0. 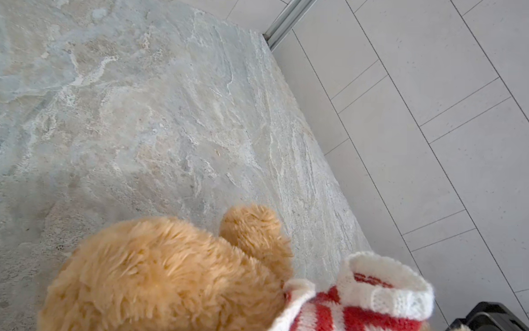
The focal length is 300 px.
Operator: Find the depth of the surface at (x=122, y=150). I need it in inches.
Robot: Roughly 13.3 inches
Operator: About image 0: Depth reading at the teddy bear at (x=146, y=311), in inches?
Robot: Roughly 3.7 inches
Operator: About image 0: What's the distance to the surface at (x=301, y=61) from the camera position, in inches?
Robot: Roughly 32.8 inches
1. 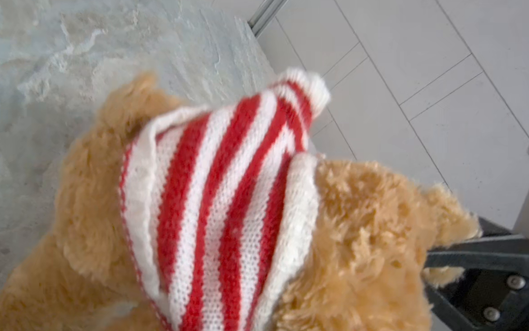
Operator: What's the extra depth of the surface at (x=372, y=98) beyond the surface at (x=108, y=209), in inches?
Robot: Roughly 25.1 inches
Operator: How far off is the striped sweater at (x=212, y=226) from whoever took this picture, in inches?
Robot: Roughly 4.3 inches
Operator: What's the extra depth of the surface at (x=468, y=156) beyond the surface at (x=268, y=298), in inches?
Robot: Roughly 21.7 inches
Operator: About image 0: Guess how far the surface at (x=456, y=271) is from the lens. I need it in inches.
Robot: Roughly 25.7 inches
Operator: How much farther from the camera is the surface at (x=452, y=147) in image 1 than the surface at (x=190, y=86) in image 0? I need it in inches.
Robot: 7.1 inches
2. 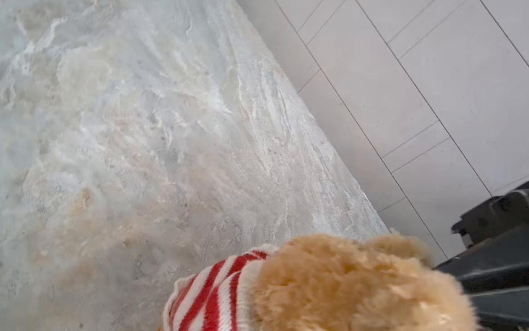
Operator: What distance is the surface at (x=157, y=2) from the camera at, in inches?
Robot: Roughly 22.1 inches
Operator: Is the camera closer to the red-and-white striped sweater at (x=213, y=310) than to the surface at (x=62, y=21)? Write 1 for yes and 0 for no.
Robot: 1
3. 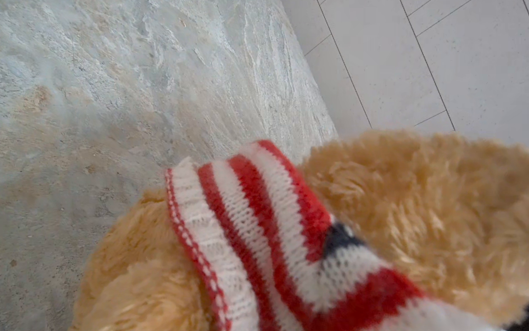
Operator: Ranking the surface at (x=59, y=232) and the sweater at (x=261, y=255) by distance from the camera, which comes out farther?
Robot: The surface at (x=59, y=232)
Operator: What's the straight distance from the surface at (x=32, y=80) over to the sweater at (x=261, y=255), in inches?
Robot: Roughly 9.4 inches
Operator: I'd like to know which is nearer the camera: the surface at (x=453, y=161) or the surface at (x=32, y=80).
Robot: The surface at (x=453, y=161)
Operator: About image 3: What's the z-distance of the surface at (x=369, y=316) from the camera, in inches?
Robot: Roughly 2.7 inches
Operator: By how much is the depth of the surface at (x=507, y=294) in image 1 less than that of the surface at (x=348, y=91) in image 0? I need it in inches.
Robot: 23.0 inches
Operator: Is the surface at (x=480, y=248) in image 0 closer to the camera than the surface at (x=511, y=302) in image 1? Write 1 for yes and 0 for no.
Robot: 0
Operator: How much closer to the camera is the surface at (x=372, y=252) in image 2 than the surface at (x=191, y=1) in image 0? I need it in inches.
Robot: 19.0 inches
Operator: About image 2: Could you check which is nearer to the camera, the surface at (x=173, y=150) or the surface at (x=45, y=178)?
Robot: The surface at (x=45, y=178)
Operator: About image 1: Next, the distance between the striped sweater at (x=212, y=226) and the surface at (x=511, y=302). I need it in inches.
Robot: Roughly 7.2 inches
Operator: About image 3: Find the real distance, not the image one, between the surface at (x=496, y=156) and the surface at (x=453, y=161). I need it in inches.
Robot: Roughly 0.5 inches
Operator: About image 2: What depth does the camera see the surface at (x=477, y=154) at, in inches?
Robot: Roughly 25.9 inches
